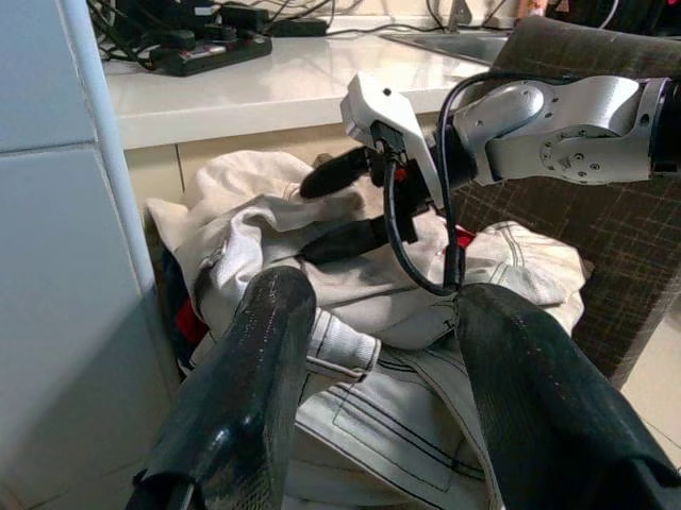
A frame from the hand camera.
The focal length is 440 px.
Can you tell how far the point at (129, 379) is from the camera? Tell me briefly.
I'd estimate 32.7 cm.
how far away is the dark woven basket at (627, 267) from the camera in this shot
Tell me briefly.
It's about 44.6 cm away.
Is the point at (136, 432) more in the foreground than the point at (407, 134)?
nope
